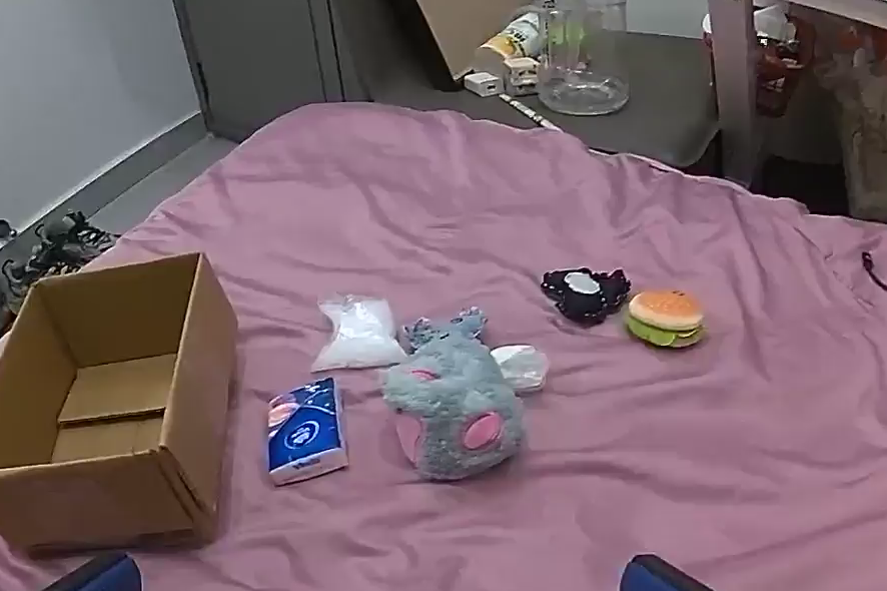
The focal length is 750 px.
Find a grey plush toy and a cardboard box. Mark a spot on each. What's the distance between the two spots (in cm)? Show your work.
Grey plush toy: at (459, 416), depth: about 42.6 cm
Cardboard box: at (97, 434), depth: about 55.1 cm
Gap in the image plane: about 26.4 cm
Depth gap = 55.1 - 42.6 = 12.5 cm
Total distance = sqrt(gap in the image plane^2 + depth gap^2) = sqrt(26.4^2 + 12.5^2) = 29.2 cm
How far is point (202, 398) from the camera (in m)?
0.481
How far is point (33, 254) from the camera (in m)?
1.397
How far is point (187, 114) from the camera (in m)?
1.868
